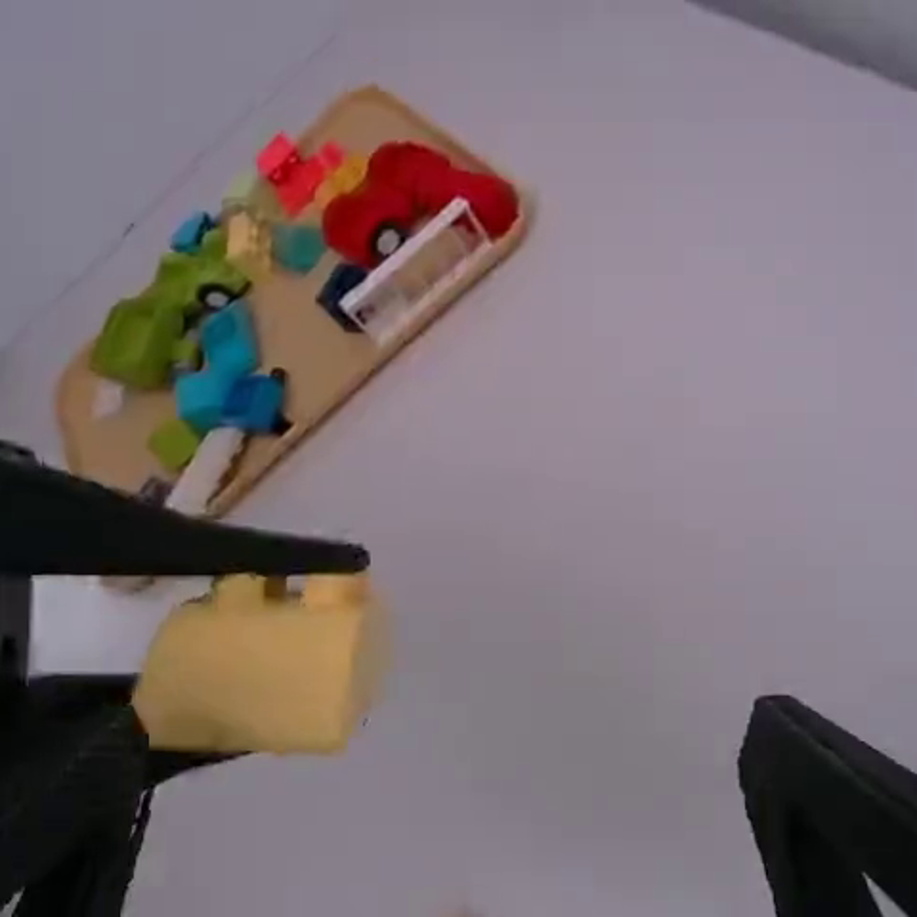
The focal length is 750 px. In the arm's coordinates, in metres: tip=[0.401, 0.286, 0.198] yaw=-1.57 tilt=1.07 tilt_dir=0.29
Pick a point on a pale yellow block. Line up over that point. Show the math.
Pale yellow block: at (255, 667)
Where the gripper would land: (750, 854)
Offset right in the image ≈ -0.028 m
Offset up in the image ≈ 0.012 m
Image right, in the arm's axes = (cos(yaw), sin(yaw)) = (cos(-1.57), sin(-1.57)) = (0.001, -1.000)
Image up, in the arm's axes = (-sin(yaw), cos(yaw)) = (1.000, 0.001)
Move = offset right × image right + offset up × image up = -0.028 × (0.001, -1.000) + 0.012 × (1.000, 0.001) = (0.012, 0.028) m
Target = tip + move = (0.401, 0.286) + (0.012, 0.028) = (0.413, 0.314) m
Distance to move = √(0.012² + 0.028²) = 0.030 m
Already lined up (within 0.02 m)? 0.030 ≥ 0.02, so no
